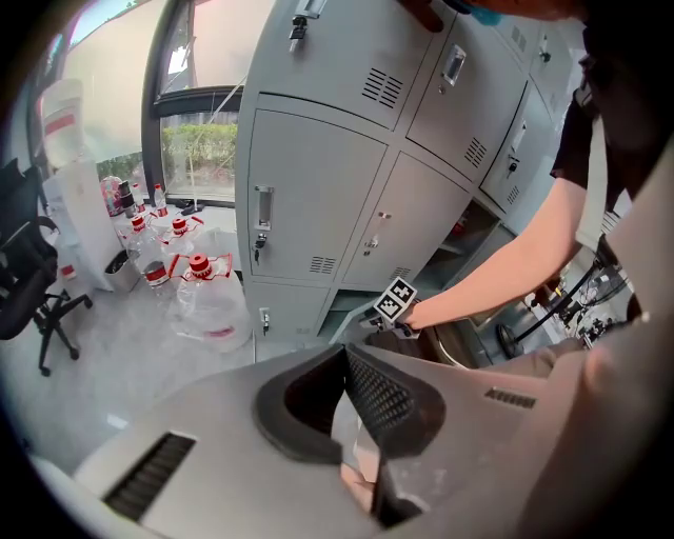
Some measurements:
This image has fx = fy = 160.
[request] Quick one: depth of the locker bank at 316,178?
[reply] 30.2 centimeters.
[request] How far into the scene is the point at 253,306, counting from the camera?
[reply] 55.7 centimeters.
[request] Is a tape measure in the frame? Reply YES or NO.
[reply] NO.
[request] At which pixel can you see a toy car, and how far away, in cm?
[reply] This photo doesn't show any toy car.
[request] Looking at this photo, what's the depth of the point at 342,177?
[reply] 30.9 centimeters.
